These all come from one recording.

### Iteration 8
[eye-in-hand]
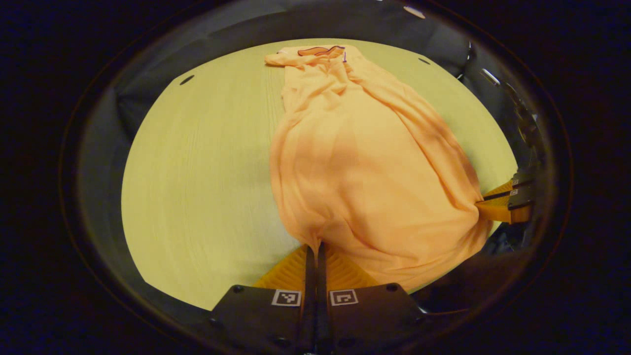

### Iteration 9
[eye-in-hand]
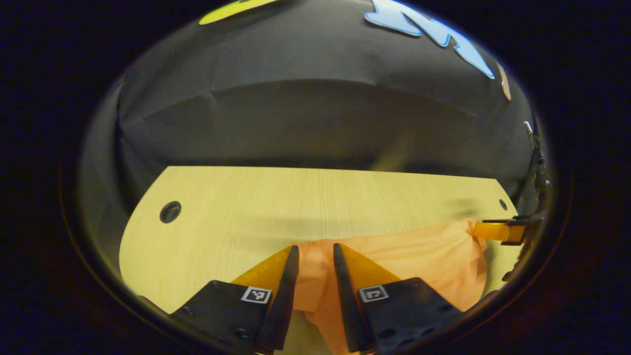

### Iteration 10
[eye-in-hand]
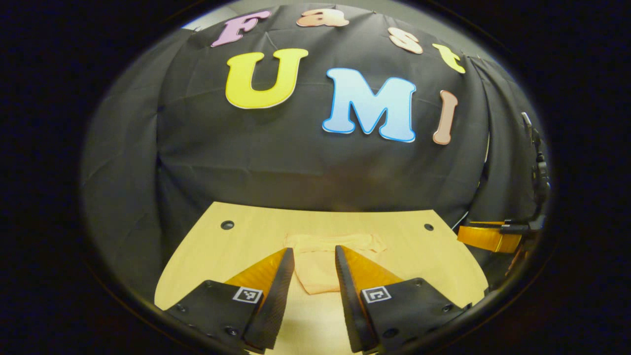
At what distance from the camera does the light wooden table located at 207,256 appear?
39.1 cm.
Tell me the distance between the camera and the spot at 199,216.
78.0 cm.
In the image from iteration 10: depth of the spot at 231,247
46.1 cm.
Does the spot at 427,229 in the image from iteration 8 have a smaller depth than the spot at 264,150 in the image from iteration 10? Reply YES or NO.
YES.
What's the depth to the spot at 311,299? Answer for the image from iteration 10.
29.8 cm.
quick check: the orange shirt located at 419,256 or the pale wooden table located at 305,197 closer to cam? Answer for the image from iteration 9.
The orange shirt.
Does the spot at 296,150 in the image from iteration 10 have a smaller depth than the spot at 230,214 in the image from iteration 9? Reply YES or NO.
NO.
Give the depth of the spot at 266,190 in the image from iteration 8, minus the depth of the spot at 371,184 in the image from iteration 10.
-52.7 cm.
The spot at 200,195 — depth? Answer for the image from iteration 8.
15.7 cm.
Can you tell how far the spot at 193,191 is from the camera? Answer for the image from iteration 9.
26.3 cm.
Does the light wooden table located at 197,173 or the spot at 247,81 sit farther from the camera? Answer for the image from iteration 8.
The spot at 247,81.
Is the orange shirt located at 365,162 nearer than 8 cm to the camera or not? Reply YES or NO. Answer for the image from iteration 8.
NO.
